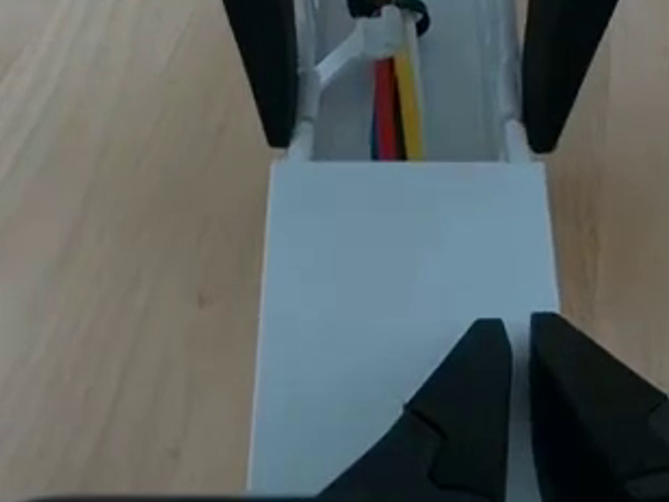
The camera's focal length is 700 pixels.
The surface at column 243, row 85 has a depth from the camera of 8.1 inches.
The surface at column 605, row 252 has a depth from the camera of 6.7 inches.
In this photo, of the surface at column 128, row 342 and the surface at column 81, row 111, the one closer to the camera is the surface at column 128, row 342.
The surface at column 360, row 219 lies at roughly 4.7 inches from the camera.
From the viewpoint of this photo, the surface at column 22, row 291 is 7.0 inches away.
